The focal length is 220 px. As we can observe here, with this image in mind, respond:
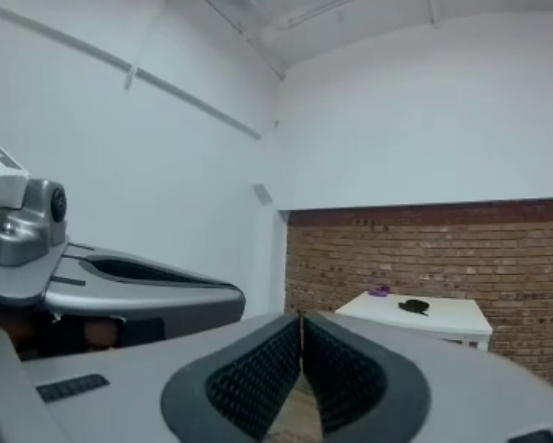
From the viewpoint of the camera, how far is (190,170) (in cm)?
158.7

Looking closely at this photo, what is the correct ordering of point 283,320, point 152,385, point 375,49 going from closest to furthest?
point 152,385 → point 283,320 → point 375,49

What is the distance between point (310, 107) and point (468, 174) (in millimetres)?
1537

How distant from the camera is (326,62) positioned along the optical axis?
1.92 metres

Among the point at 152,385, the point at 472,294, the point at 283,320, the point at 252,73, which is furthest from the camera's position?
the point at 252,73

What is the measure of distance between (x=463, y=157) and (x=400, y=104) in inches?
25.85

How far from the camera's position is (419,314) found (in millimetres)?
1036

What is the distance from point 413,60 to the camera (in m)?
1.36

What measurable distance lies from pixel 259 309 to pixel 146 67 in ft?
7.19

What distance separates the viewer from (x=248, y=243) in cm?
206.0

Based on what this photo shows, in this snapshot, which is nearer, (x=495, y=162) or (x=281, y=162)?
(x=495, y=162)

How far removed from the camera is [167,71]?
1341mm

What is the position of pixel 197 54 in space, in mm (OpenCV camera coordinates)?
(-694, -1374, 1497)

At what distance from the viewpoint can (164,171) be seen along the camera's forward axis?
143.4 centimetres

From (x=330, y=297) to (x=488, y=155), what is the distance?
65.04 inches

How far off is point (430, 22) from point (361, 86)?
968mm

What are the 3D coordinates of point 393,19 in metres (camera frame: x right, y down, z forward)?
(1.031, -1.848, 1.349)

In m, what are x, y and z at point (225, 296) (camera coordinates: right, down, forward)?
(-0.027, 0.039, 0.113)

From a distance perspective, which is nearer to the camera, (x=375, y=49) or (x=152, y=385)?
(x=152, y=385)

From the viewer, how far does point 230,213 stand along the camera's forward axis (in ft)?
6.22

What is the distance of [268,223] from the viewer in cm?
207.8

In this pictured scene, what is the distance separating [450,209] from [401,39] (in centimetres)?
160.6
